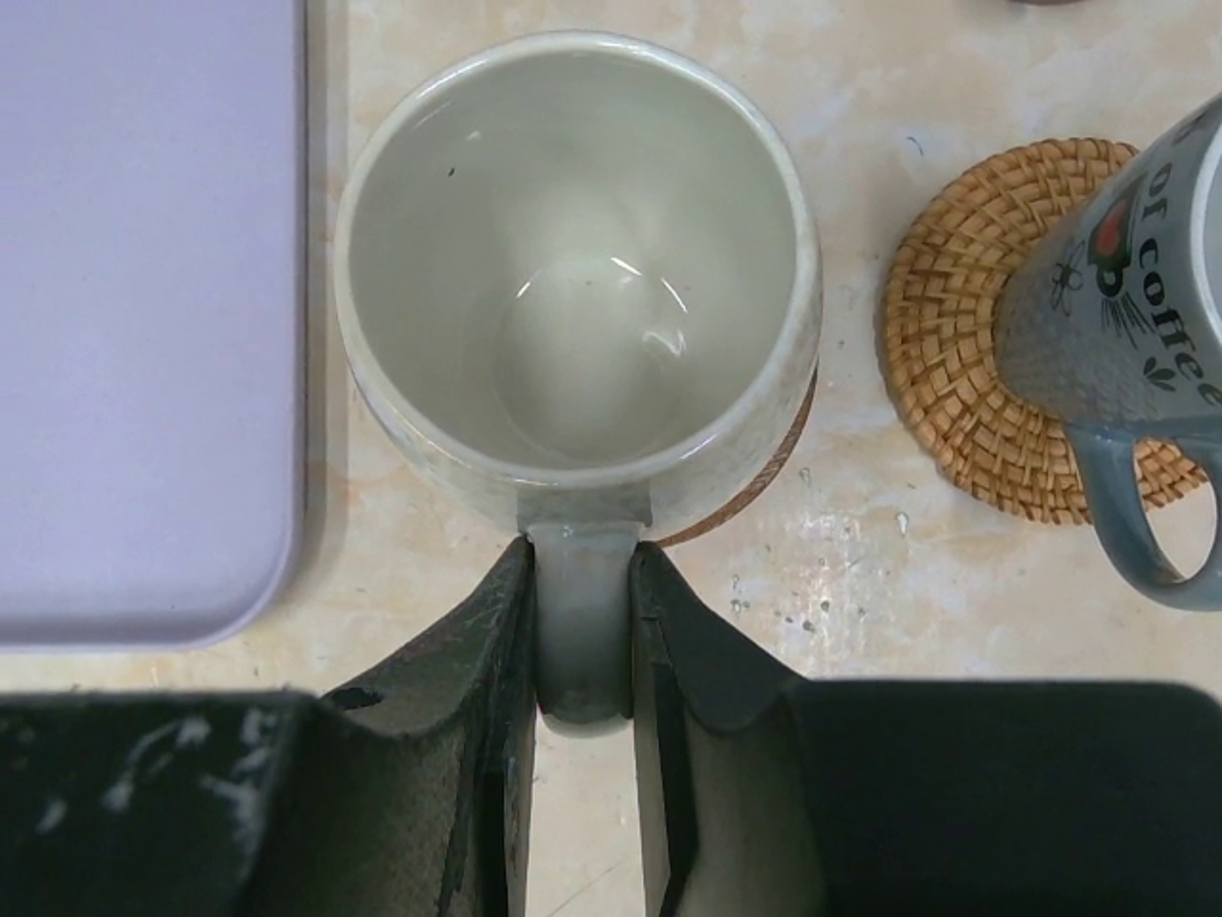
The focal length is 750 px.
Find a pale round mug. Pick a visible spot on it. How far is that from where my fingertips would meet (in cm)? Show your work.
Where the fingertips would meet: pixel (592, 566), depth ≈ 14.9 cm
Pale round mug: pixel (579, 249), depth ≈ 16.3 cm
Forward = object depth − fingertip depth = 16.3 − 14.9 = 1.4 cm
Right of the fingertips ≈ -0.3 cm
Down from the fingertips ≈ -6.7 cm
Total distance = √(forward² + right² + down²) = √(1.4² + (-0.3)² + (-6.7)²) = 6.9 cm
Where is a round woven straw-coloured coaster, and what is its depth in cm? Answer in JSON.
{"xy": [995, 444], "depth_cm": 20.3}
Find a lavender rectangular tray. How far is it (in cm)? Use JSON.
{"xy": [155, 151], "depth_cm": 22.1}
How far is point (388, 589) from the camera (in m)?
0.21
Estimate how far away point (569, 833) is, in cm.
20.9
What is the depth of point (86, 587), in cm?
21.5
